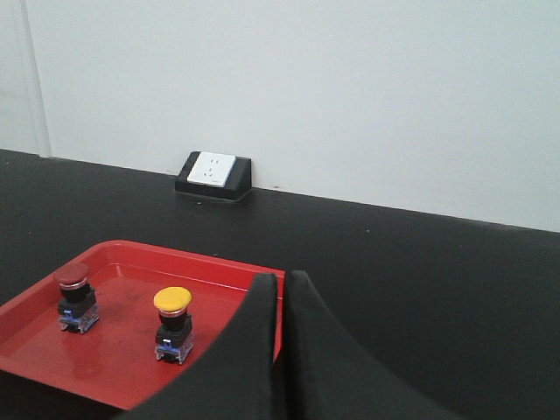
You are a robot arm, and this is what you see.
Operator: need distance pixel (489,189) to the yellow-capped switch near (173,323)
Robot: 64.9 cm.
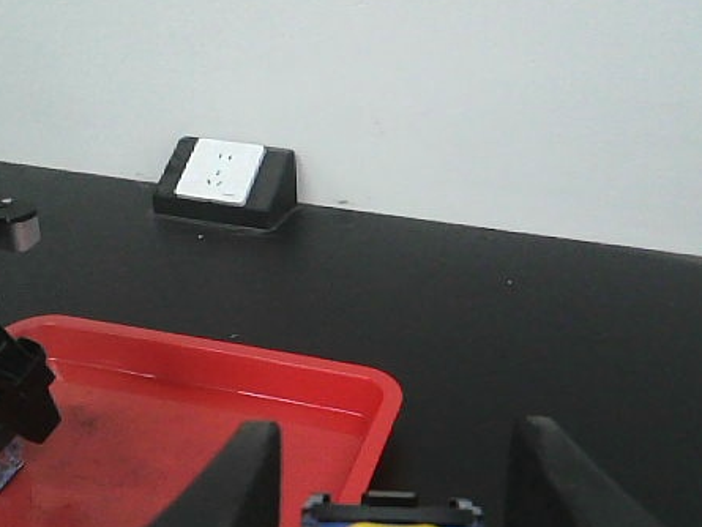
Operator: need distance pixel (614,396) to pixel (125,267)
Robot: 49.7 cm.
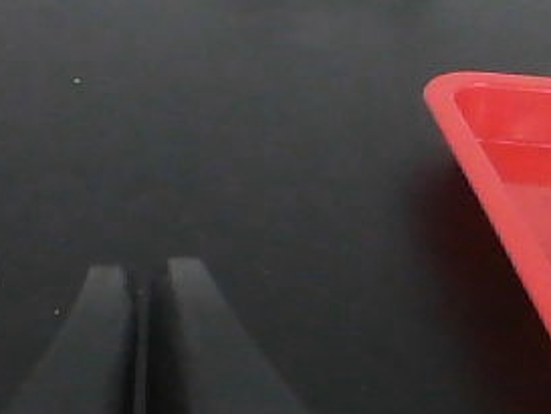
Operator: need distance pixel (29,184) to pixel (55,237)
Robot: 4.1 cm.
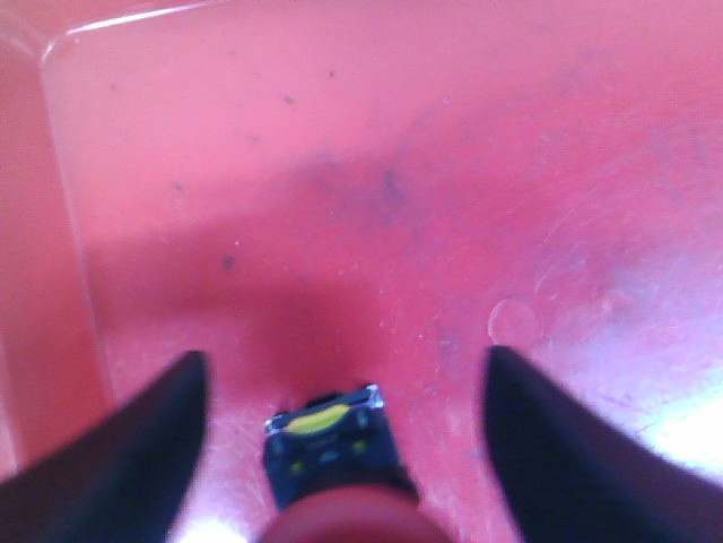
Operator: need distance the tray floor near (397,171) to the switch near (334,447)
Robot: 8.1 cm.
